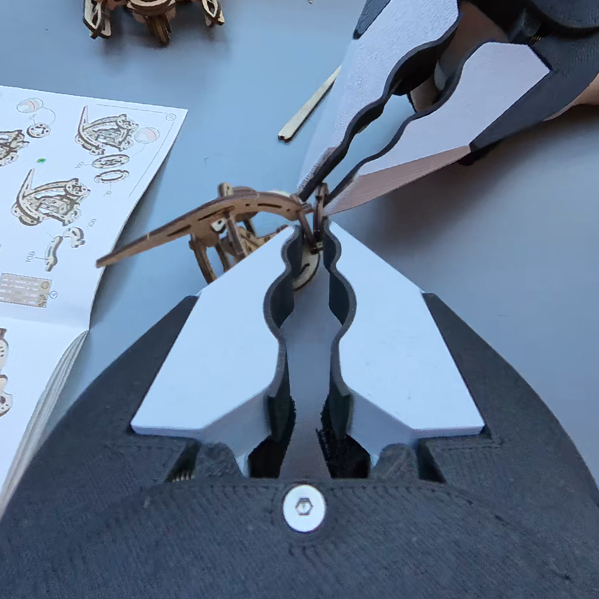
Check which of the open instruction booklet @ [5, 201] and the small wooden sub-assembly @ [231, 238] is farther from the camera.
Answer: open instruction booklet
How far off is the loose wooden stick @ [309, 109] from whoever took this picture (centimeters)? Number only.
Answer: 22.3
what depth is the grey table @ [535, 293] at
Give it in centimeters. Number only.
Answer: 18.0
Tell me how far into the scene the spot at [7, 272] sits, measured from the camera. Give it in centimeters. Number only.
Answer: 17.4
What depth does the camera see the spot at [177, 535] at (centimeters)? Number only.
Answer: 5.3
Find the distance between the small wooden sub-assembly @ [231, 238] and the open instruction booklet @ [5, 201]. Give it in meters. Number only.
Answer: 0.139
